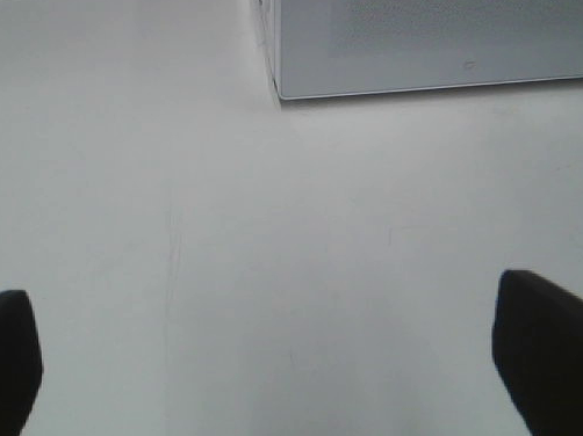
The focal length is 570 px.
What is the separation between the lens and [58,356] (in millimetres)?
386

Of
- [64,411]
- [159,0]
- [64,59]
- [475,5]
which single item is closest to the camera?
[64,411]

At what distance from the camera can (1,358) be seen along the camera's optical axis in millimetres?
105

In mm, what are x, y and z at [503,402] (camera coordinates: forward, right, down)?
(374, 132, 115)

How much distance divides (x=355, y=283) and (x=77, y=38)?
41.8 cm

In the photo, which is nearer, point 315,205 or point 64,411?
point 64,411

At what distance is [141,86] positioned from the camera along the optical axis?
56.3cm

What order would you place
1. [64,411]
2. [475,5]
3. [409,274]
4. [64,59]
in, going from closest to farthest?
[64,411], [409,274], [475,5], [64,59]

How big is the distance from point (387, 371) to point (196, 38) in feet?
1.342

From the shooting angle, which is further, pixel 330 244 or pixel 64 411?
pixel 330 244

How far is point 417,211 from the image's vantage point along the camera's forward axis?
0.466m

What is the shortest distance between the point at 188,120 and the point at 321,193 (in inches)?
5.97

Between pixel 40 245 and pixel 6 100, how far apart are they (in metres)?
0.192

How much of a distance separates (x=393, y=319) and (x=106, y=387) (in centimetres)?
19.6

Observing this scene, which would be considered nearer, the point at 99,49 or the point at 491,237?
the point at 491,237

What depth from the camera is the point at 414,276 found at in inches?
16.89

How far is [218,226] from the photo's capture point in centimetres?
45.5

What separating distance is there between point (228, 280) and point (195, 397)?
0.287ft

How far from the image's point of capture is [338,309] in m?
0.411

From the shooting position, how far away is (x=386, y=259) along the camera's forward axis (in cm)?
43.8

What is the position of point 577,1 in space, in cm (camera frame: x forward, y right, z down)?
(48.6, 24.1, -18.3)

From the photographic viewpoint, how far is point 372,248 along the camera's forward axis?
44.4cm

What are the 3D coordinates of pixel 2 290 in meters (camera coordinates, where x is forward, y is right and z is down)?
(0.417, -0.210, 0.053)
